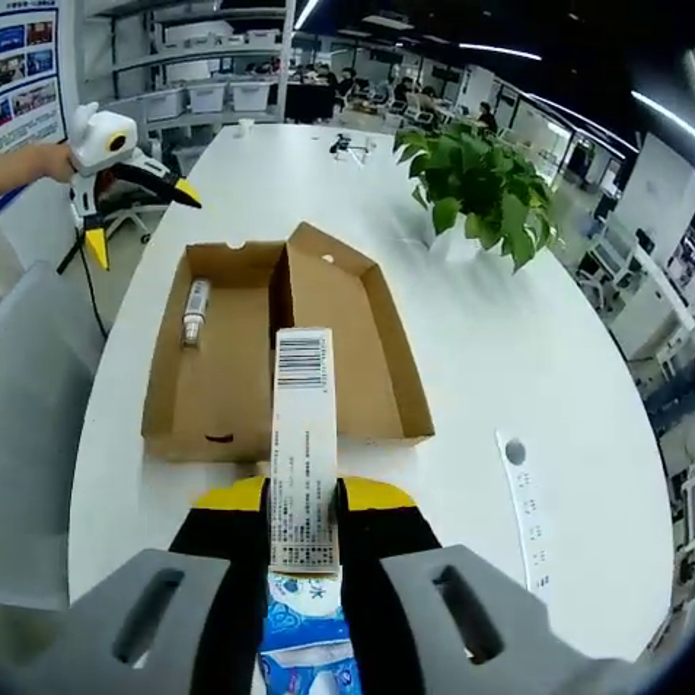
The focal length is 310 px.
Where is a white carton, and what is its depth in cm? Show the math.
Location: (303, 437)
Edge pixels: (271, 453), (337, 453)
Span in pixels = 337 - 271 = 66 px
Real span ≈ 2.7 cm
Distance = focal length * real span / span in pixels = 310 * 2.7 / 66 = 12.7 cm
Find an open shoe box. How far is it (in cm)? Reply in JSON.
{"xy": [267, 343], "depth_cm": 42.8}
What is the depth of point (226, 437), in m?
0.26
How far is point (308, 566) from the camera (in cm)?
9.3
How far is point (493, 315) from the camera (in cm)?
51.7
